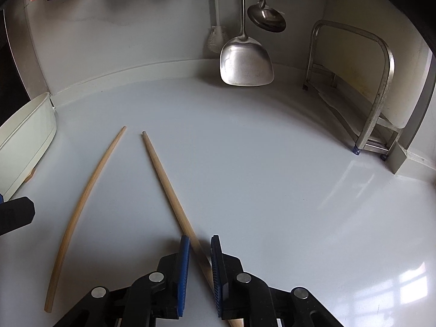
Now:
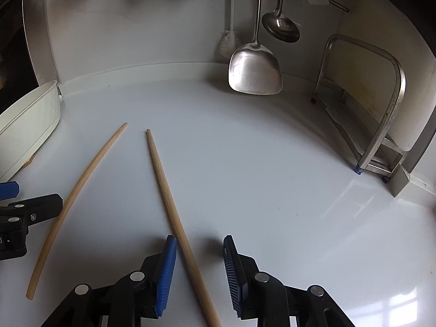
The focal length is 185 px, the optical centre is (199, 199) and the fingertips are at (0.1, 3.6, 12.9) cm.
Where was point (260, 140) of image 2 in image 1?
[258, 131]
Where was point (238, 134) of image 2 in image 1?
[236, 127]
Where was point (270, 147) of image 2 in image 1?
[269, 137]
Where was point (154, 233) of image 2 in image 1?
[164, 234]
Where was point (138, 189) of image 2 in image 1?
[143, 192]
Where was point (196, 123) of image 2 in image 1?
[193, 121]
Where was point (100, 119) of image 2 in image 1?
[97, 126]
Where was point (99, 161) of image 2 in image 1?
[103, 166]
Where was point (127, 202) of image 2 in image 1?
[134, 206]
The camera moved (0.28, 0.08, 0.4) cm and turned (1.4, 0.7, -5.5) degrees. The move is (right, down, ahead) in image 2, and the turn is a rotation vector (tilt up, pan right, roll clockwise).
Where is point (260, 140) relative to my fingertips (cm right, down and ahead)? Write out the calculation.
In image 1: (258, 131)
Lens distortion: small
Without the rotation = (258, 131) rotated by (-1.4, -0.7, 5.5) degrees = (261, 142)
Disparity in y = 142 - 140 = 2 px, too small to triangulate
Estimated depth ≈ 20.1 cm
Right of the camera ≈ 7.2 cm
Down from the camera ≈ -7.0 cm
Offset = (right, down, depth) - fingertips = (7.2, -7.0, 20.1) - (0.1, 3.6, 12.9) = (7.1, -10.6, 7.2) cm
Between the fingers? no
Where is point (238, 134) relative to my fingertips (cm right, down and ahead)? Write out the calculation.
In image 1: (236, 127)
Lens distortion: small
Without the rotation = (236, 127) rotated by (-1.4, -0.7, 5.5) degrees = (240, 136)
Disparity in x = 240 - 238 = 2 px, too small to triangulate
Estimated depth ≈ 20.7 cm
Right of the camera ≈ 4.7 cm
Down from the camera ≈ -7.7 cm
Offset = (right, down, depth) - fingertips = (4.7, -7.7, 20.7) - (0.1, 3.6, 12.9) = (4.6, -11.3, 7.8) cm
Between the fingers? no
